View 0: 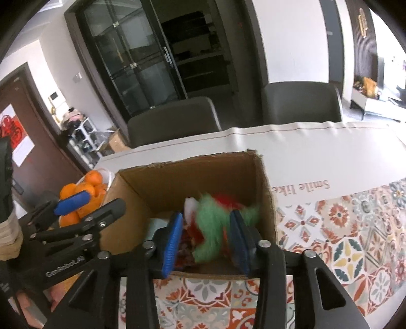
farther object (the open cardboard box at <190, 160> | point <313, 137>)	Point <313, 137>.
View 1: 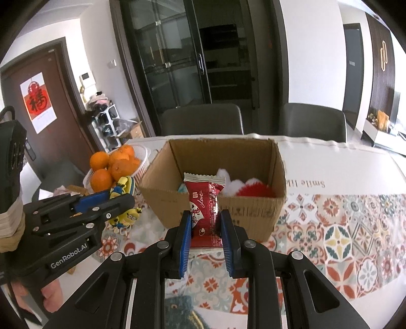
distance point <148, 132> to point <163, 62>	853 mm.
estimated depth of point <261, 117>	1545 mm.
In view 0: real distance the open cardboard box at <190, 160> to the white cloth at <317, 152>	352 mm.
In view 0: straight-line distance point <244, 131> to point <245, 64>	1088 mm.
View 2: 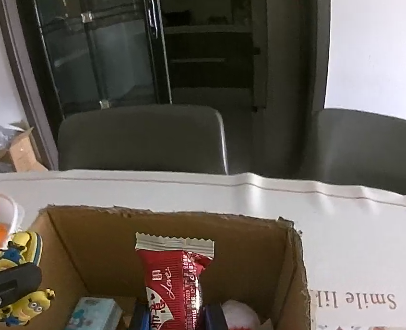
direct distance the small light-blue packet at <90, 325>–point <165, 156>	376 mm.
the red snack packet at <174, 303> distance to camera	103 mm.
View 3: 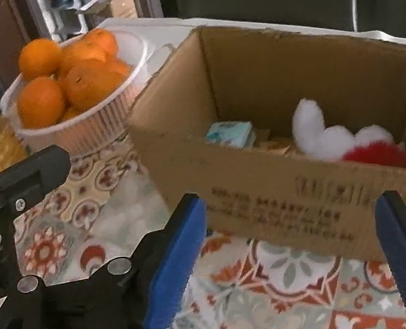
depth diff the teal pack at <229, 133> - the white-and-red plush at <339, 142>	83 mm.
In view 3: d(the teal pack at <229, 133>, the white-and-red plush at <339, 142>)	128 mm.
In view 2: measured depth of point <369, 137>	568 mm.
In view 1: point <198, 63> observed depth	1169 mm.
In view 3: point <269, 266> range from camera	314 mm.
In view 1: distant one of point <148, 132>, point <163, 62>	Point <148, 132>.
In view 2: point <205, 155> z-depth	569 mm.
